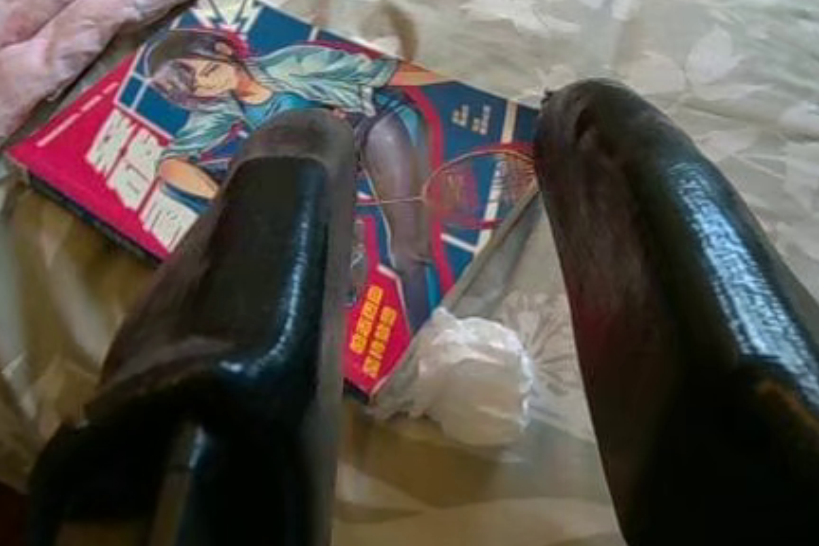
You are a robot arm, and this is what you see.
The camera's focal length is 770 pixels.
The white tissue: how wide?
43 mm

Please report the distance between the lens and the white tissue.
289 mm

